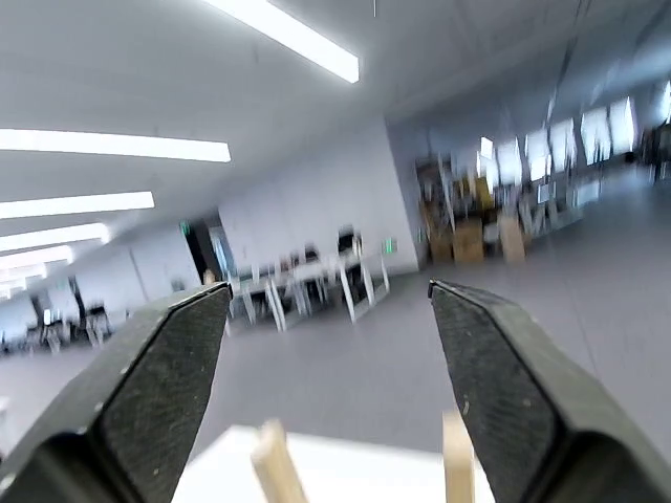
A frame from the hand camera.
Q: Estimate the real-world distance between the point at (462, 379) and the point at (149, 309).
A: approximately 0.076 meters
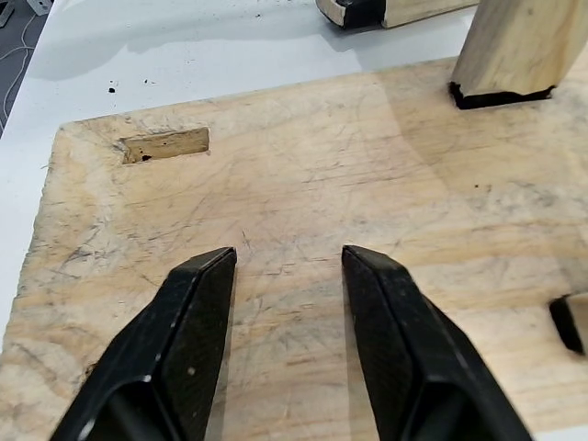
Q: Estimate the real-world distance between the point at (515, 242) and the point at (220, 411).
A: approximately 0.117 meters
